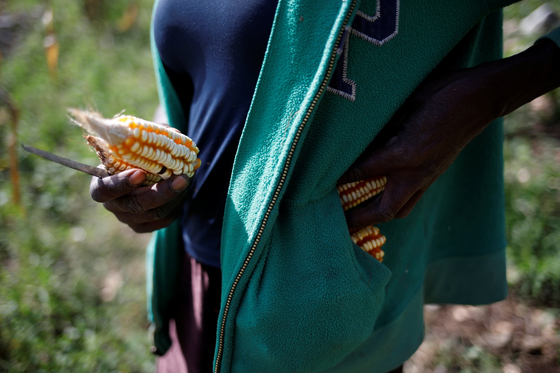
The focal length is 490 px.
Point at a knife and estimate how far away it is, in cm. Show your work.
Location: (67, 163)
Edges: (21, 144), (110, 175)
Apparent span = sqrt((110 - 21)^2 + (175 - 144)^2) = 94 px
Actual span ≈ 9.2 cm
Distance = focal length * actual span / apparent span = 490 * 9.2 / 94 = 48.0 cm
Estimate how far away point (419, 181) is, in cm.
48.7
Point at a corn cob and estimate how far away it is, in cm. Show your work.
Location: (139, 146)
Edges: (73, 120), (199, 166)
Apparent span = sqrt((199 - 73)^2 + (166 - 120)^2) = 134 px
Actual span ≈ 12.9 cm
Distance = focal length * actual span / apparent span = 490 * 12.9 / 134 = 47.2 cm
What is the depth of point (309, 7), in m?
0.443
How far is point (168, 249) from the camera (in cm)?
67.9
